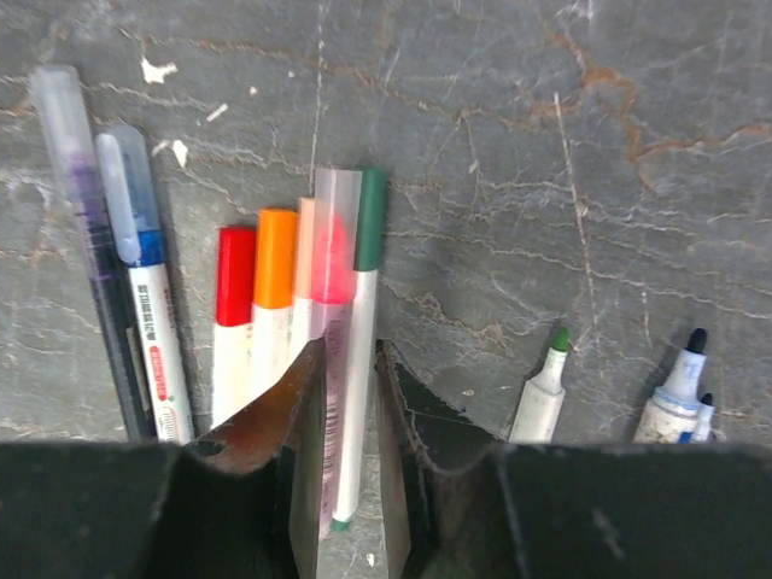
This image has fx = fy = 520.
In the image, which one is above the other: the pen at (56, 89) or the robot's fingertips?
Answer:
the pen at (56, 89)
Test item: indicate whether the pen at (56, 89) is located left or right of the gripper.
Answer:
left
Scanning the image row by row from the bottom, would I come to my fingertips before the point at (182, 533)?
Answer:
no
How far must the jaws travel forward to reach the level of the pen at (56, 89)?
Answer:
~63 mm
